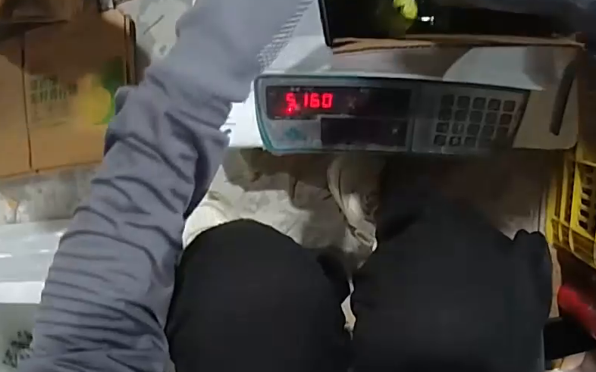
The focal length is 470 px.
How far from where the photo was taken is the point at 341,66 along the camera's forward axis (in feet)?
1.43

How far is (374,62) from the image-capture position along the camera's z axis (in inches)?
17.02

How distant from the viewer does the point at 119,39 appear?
618mm

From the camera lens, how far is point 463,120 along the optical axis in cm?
48.5

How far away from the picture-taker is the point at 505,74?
43.4 centimetres

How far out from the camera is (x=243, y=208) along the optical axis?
0.67 metres

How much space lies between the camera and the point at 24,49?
0.62 metres

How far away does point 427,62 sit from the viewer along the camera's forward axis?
424 mm

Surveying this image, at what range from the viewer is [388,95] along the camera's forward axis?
476mm
